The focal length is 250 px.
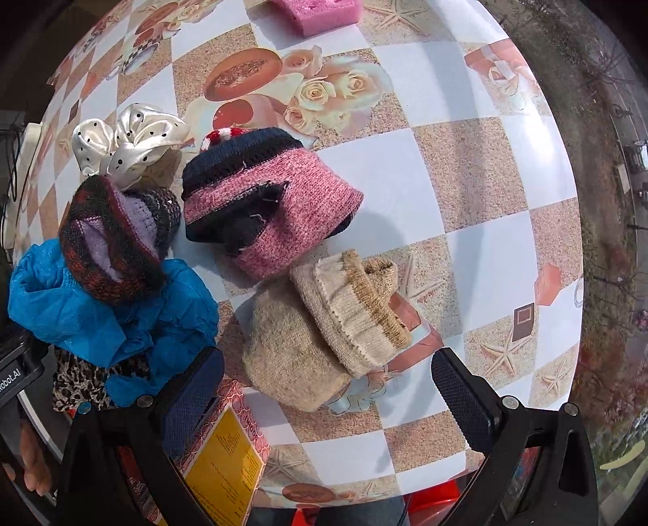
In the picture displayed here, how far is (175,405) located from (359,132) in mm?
147

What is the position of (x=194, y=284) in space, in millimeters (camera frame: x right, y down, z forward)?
(-69, 4, 117)

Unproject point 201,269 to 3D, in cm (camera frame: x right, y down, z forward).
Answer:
(-7.0, -0.4, 12.8)

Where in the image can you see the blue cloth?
(105, 312)

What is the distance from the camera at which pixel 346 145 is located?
0.12 m

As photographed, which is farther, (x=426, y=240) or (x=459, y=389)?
(x=426, y=240)

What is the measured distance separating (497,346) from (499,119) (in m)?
0.15

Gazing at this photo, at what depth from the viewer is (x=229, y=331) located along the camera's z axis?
13.2 centimetres

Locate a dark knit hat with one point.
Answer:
[114,251]

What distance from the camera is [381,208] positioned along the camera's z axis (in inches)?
4.82

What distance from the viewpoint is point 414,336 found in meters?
0.13

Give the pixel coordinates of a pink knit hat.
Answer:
(267,206)

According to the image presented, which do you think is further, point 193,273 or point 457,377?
point 193,273

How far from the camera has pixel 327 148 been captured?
118 mm

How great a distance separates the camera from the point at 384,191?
121 mm

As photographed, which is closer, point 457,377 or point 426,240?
point 457,377

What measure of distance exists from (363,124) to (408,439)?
0.20 metres

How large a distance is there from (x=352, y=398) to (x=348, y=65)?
202mm

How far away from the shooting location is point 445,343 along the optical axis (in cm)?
13.2

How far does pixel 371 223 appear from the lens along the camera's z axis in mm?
124

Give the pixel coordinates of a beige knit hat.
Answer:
(324, 336)
